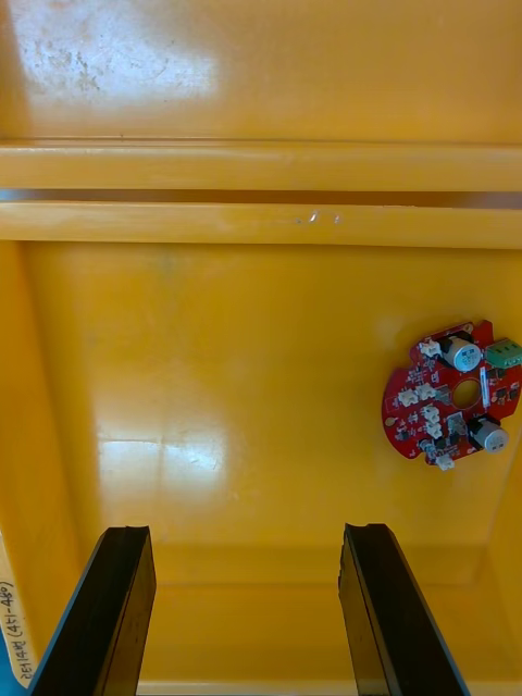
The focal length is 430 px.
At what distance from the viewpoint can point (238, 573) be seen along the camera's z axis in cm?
32.2

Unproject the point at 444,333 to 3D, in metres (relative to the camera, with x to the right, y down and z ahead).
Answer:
(0.109, -0.002, 0.239)

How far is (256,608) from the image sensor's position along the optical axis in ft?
1.029

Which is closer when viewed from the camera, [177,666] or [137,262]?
[137,262]

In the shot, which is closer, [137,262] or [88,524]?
[137,262]

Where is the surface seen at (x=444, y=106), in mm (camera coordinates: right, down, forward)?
(94, -112, 205)

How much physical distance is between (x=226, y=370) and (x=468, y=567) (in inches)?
9.69

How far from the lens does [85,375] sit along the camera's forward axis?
25.9 centimetres

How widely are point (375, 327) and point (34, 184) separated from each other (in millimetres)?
184

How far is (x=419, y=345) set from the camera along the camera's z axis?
23.7 centimetres

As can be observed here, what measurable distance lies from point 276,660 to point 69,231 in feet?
0.977

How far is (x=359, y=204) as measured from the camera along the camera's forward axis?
16.1cm

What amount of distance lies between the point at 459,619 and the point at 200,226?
1.107ft

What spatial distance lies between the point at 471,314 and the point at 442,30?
0.143 metres

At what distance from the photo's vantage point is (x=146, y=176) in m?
0.157

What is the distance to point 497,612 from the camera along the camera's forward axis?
1.001 ft

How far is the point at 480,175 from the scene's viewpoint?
0.513 ft

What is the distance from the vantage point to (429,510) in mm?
299

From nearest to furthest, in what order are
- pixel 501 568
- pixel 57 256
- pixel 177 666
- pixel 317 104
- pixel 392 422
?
pixel 317 104 → pixel 57 256 → pixel 392 422 → pixel 177 666 → pixel 501 568

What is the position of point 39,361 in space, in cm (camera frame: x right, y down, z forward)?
(-12.5, 1.4, 25.2)

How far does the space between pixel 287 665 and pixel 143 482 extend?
0.155m

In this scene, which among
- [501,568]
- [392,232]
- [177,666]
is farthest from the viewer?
[501,568]

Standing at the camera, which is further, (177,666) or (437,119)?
(177,666)
